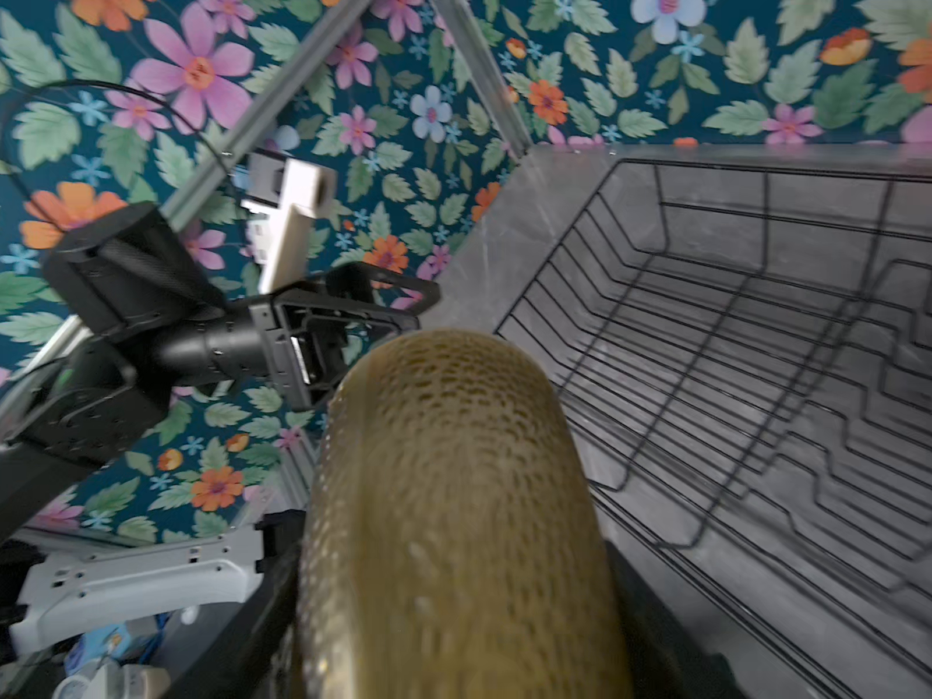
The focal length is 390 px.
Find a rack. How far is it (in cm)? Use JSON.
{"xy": [746, 318], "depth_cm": 41.1}
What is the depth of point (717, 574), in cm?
33.7
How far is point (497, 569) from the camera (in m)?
0.06
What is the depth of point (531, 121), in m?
0.80
